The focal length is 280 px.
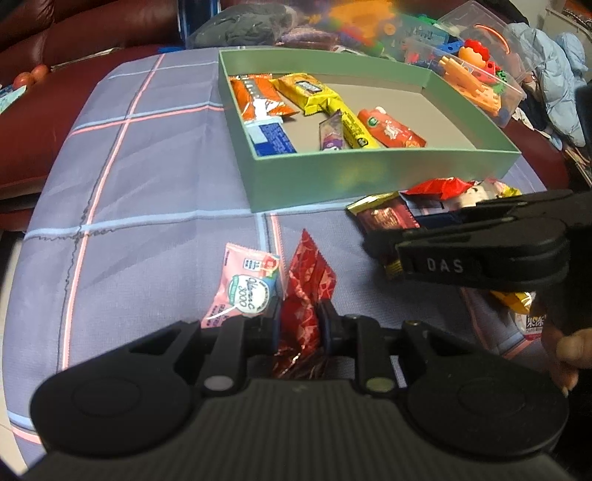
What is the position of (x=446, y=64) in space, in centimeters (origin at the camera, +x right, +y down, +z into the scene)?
(42.3, -49.2, 58.5)

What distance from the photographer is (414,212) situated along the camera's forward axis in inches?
9.80

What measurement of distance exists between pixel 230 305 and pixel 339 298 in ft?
0.247

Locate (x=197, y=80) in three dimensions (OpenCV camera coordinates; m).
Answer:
(-0.150, -0.231, 0.339)

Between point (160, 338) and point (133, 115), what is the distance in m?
0.316

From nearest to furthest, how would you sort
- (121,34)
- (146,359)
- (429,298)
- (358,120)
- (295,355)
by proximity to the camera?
1. (146,359)
2. (295,355)
3. (429,298)
4. (358,120)
5. (121,34)

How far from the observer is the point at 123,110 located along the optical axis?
0.927ft

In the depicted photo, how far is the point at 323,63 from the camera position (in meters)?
0.346

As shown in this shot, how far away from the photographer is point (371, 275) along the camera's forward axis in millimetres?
203

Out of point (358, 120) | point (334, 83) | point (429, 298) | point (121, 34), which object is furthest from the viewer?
point (121, 34)

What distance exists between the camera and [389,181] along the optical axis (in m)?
0.242

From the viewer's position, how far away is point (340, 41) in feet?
2.010

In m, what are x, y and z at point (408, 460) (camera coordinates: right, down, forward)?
(0.020, 0.041, 0.035)

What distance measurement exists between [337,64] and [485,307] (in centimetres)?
37.4

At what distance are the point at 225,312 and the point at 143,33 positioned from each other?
3.212 feet

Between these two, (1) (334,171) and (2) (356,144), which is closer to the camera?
(1) (334,171)

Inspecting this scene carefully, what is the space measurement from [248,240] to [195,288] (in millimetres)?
53

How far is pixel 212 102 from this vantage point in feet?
0.992

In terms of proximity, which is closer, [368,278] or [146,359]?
[146,359]

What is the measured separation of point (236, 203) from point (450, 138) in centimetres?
33.6

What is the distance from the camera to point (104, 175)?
0.217 metres

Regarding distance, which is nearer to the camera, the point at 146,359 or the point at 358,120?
the point at 146,359

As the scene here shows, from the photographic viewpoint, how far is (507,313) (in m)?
0.199
